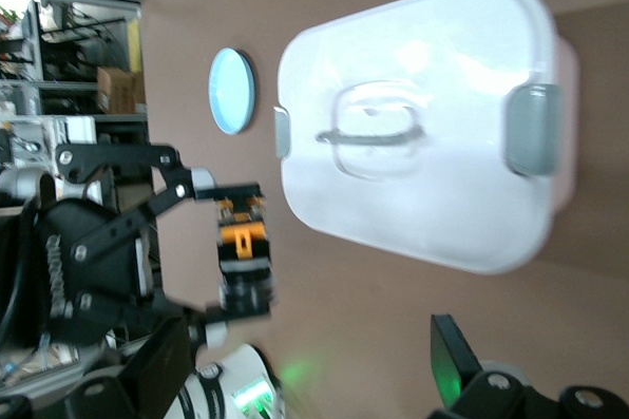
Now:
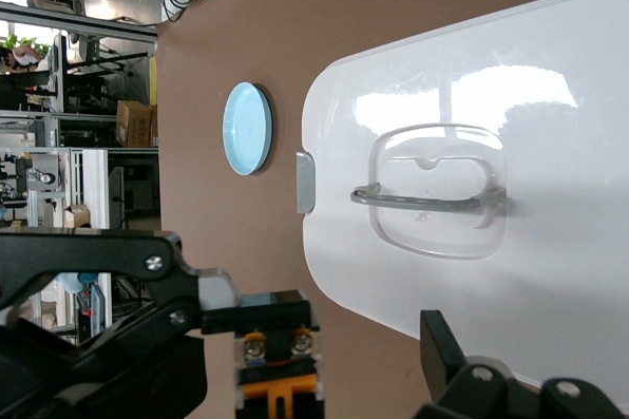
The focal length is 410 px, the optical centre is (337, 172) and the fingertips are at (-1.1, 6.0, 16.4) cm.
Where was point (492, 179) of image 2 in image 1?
[415, 121]
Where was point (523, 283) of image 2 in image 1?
[434, 193]
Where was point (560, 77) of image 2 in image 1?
[455, 44]
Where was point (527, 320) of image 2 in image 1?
[435, 218]
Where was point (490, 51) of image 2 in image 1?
[412, 25]
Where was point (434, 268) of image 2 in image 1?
[377, 190]
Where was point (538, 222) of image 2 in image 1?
[442, 149]
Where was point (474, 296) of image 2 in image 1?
[403, 206]
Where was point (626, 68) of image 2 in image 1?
[492, 38]
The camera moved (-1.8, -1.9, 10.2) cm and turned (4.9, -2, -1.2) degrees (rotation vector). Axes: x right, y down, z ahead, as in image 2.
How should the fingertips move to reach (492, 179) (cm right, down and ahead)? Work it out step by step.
Match in image 1: (415, 121)
Lens distortion: small
Without the rotation = (415, 121) rotated by (-4.9, 2, 1.2) degrees = (430, 158)
Shift in x = 430 - 492 = -62 px
Pixels from centre = 430 - 337 = 93 px
Depth = (focal length * move right - pixels from centre * move ahead) / shift = (410 * (-1.8) - 93 * 10.2) / (-62) = (-738 - 948.6) / (-62) = -1686.6 / (-62) = 27.2 cm
Right of the camera = (x - centre x) * depth / focal length = (492 - 337) * 27.2 / 410 = 10.3 cm
Down from the camera = (y - centre y) * depth / focal length = (179 - 172) * 27.2 / 410 = 0.5 cm
Offset = (right, down, depth) - fingertips = (10.3, 0.5, 27.2) - (-1.1, 6.0, 16.4) = (11.4, -5.5, 10.8) cm
Between the fingers? no
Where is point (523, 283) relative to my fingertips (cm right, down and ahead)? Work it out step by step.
Match in image 1: (434, 193)
Lens distortion: small
Without the rotation = (434, 193) rotated by (-4.9, 2, 1.2) degrees = (449, 231)
Shift in x = 449 - 523 = -74 px
Pixels from centre = 449 - 337 = 112 px
Depth = (focal length * move right - pixels from centre * move ahead) / shift = (410 * (-1.8) - 112 * 10.2) / (-74) = (-738 - 1142.4) / (-74) = -1880.4 / (-74) = 25.4 cm
Right of the camera ~ 11.7 cm
Down from the camera ~ 6.9 cm
Offset = (right, down, depth) - fingertips = (11.7, 6.9, 25.4) - (-1.1, 6.0, 16.4) = (12.8, 0.9, 9.0) cm
Between the fingers? no
